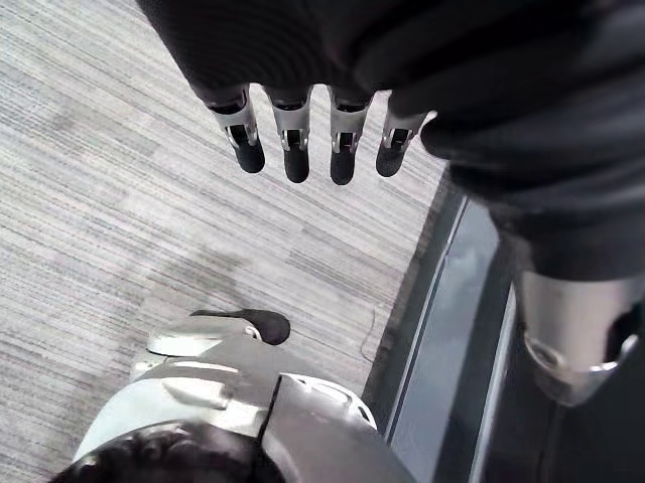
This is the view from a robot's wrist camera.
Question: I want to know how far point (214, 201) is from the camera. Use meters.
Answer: Roughly 0.569 m.

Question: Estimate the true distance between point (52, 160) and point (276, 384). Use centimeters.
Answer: The distance is about 58.7 cm.

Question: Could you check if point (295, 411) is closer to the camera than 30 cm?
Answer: Yes.

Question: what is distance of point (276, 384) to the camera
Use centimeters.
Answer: Maybe 17.1 cm.

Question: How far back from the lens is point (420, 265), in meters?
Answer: 0.672 m.

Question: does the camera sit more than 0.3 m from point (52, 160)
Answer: Yes.

